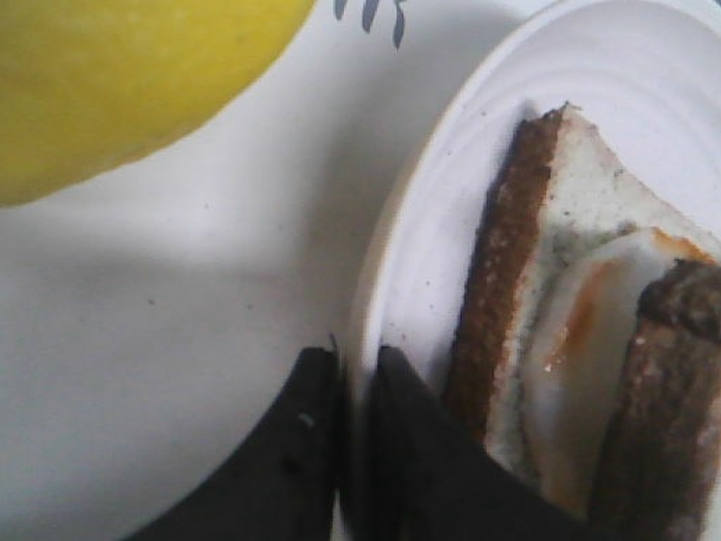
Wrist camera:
Q1. Next: the point at (176, 443) or the point at (384, 236), which is closer to the camera? Use a full sentence.
A1. Comparing the point at (176, 443) with the point at (384, 236), the nearer to the camera is the point at (384, 236).

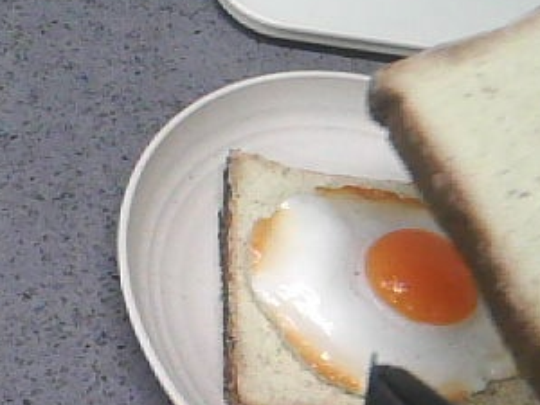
Q2. Next: the point at (467, 220) or the point at (105, 162), which is closer to the camera? Use a full sentence.
A2. Comparing the point at (467, 220) with the point at (105, 162), the nearer to the camera is the point at (467, 220).

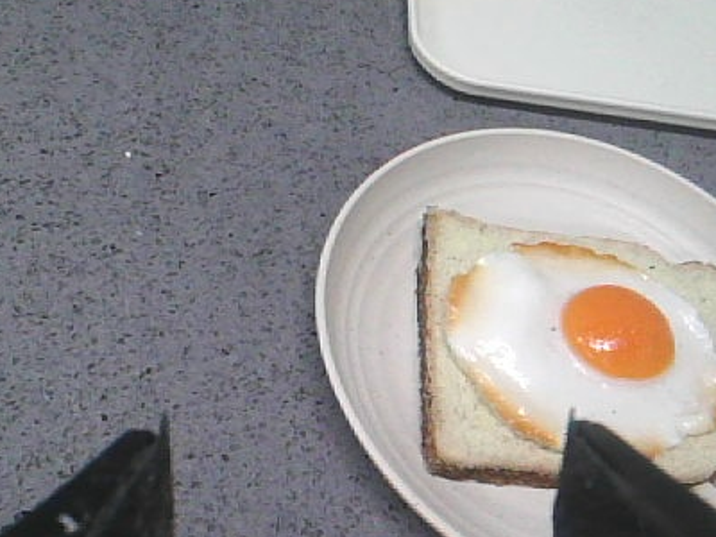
Q3. Next: the point at (142, 219) or the point at (419, 29), which is closer to the camera? Use a full sentence.
A3. Comparing the point at (142, 219) with the point at (419, 29), the nearer to the camera is the point at (142, 219).

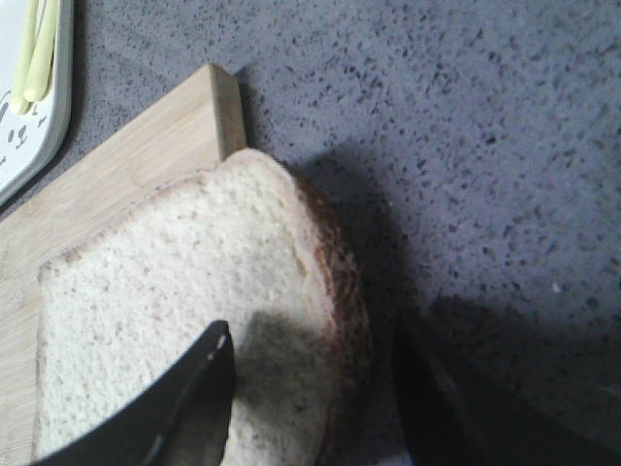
Q4. Next: the point at (262, 219) or the point at (225, 41), which is closer to the camera? Use a full sentence.
A4. Comparing the point at (262, 219) with the point at (225, 41), the nearer to the camera is the point at (262, 219).

